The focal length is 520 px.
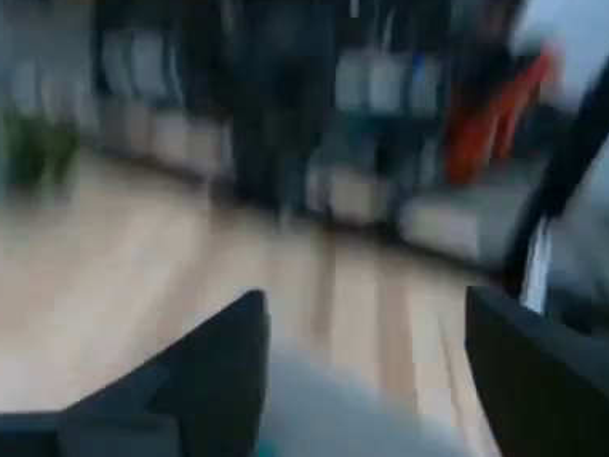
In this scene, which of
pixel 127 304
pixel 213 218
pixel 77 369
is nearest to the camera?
pixel 77 369

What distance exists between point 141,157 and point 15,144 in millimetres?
189

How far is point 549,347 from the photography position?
0.075 meters

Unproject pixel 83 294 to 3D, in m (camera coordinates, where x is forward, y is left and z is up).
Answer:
(0.462, 0.195, -0.059)

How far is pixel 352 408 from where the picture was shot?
33.7 centimetres

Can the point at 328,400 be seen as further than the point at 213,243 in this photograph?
No

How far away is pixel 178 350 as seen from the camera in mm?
77

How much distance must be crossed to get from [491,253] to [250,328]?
72.4 centimetres

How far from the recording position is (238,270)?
22.16 inches

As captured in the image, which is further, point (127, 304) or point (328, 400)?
point (127, 304)

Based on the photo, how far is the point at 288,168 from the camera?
695 millimetres

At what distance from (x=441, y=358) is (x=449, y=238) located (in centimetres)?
26.0

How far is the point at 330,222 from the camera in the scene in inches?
27.44

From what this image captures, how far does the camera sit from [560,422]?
2.76 inches

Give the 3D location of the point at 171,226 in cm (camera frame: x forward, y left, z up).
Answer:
(59.5, 15.1, 0.3)

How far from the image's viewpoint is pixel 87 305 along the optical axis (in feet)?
1.480

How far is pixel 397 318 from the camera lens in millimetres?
575

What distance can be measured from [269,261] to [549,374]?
528 millimetres

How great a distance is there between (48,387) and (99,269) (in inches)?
5.64

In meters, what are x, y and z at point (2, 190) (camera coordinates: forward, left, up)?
(0.533, 0.309, 0.039)

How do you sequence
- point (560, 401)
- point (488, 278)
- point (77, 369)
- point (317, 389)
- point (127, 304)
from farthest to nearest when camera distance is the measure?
1. point (488, 278)
2. point (127, 304)
3. point (77, 369)
4. point (317, 389)
5. point (560, 401)
